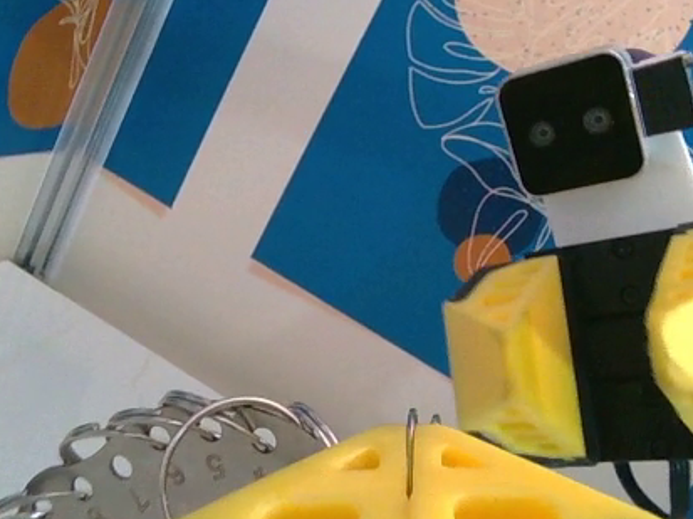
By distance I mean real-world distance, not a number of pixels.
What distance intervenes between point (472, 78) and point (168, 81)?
34.3 centimetres

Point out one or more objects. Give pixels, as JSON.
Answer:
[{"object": "keyring", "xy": [99, 501]}]

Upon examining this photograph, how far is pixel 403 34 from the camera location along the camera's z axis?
0.672m

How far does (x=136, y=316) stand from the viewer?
82.8 cm

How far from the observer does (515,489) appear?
7.2 centimetres

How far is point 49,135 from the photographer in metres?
0.746

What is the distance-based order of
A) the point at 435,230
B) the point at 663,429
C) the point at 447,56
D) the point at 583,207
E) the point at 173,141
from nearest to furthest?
the point at 663,429 < the point at 583,207 < the point at 447,56 < the point at 435,230 < the point at 173,141

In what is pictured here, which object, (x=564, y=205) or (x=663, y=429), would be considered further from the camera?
(x=564, y=205)

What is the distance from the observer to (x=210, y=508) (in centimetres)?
7.3

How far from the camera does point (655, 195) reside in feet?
0.658

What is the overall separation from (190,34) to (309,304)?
0.331m

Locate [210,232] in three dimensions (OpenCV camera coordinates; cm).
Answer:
(-15.6, -3.2, 77.9)

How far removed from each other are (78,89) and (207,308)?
11.21 inches

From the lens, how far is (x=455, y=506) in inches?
2.80

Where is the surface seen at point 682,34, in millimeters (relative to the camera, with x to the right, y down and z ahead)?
(326, -218, 600)

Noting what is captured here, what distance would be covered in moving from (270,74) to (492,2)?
0.249 m

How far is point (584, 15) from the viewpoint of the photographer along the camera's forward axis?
24.45 inches

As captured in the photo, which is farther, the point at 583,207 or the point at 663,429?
the point at 583,207
